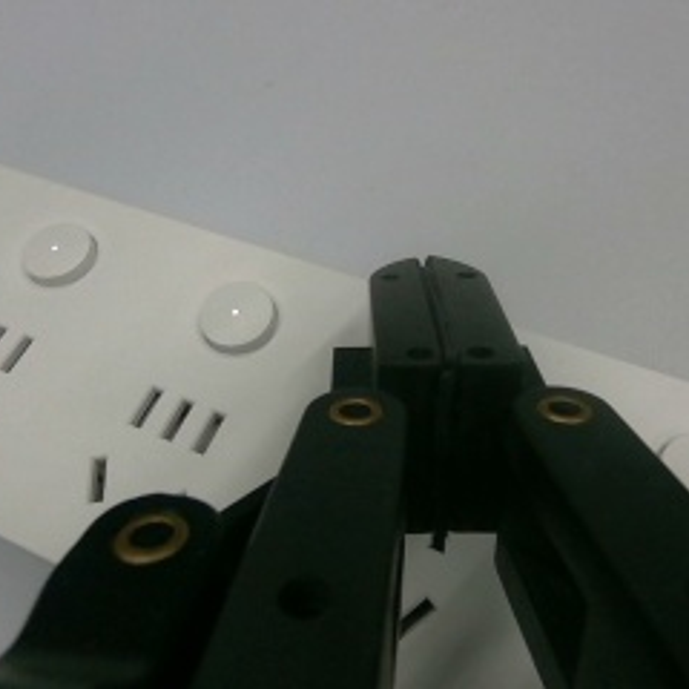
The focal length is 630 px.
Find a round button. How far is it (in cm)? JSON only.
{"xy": [239, 308], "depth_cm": 11.9}
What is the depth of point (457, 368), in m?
0.08
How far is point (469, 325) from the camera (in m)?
0.09
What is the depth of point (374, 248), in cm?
16.5
